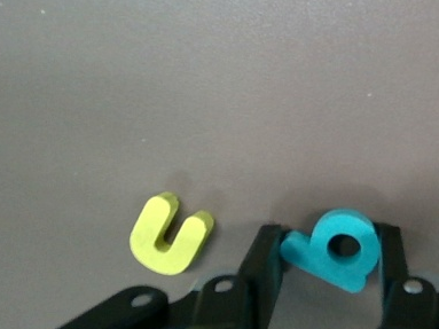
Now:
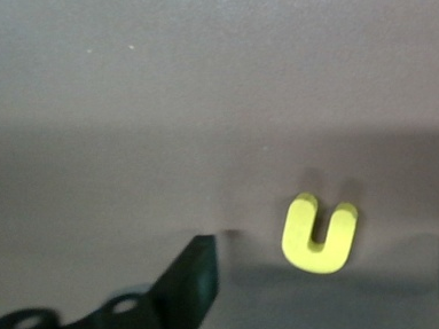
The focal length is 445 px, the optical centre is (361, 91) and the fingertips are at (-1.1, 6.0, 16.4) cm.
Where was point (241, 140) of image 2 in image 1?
[123, 126]
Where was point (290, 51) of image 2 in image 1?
[192, 54]
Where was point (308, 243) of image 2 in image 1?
[156, 242]
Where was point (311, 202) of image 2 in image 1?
[170, 202]
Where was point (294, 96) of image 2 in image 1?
[183, 98]
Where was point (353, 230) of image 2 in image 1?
[202, 239]
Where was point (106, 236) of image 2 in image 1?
out of view
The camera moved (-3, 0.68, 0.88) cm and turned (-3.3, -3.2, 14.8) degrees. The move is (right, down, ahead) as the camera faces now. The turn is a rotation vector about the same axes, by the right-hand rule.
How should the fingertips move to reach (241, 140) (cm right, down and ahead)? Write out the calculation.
In image 1: (123, 126)
Lens distortion: small
With the camera's turn undone = (123, 126) rotated by (3.3, 3.2, -14.8) degrees = (168, 154)
Shift in x = 168 − 241 = -73 px
Pixels from centre = 168 − 361 = -193 px
Depth = (focal length × move right − pixels from centre × move ahead) / shift = (445 × (-3) − (-193) × 0.88) / (-73) = (-1335 − (-169.84)) / (-73) = -1165.16 / (-73) = 16.0 cm
Right of the camera = (x − centre x) × depth / focal length = (241 − 361) × 16.0 / 445 = -4.3 cm
Down from the camera = (y − centre y) × depth / focal length = (140 − 91) × 16.0 / 445 = 1.8 cm
Offset = (right, down, depth) − fingertips = (-4.3, 1.8, 16.0) − (-1.1, 6.0, 16.4) = (-3.2, -4.2, -0.4) cm
Is that point where the fingertips would close? no
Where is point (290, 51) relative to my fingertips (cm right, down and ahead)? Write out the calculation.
In image 1: (192, 54)
Lens distortion: small
With the camera's turn undone = (192, 54) rotated by (3.3, 3.2, -14.8) degrees = (212, 70)
Shift in x = 212 − 290 = -78 px
Pixels from centre = 212 − 361 = -149 px
Depth = (focal length × move right − pixels from centre × move ahead) / shift = (445 × (-3) − (-149) × 0.88) / (-78) = (-1335 − (-131.12)) / (-78) = -1203.88 / (-78) = 15.4 cm
Right of the camera = (x − centre x) × depth / focal length = (290 − 361) × 15.4 / 445 = -2.5 cm
Down from the camera = (y − centre y) × depth / focal length = (51 − 91) × 15.4 / 445 = -1.4 cm
Offset = (right, down, depth) − fingertips = (-2.5, -1.4, 15.4) − (-1.1, 6.0, 16.4) = (-1.4, -7.4, -1.0) cm
Is that point where the fingertips would close? no
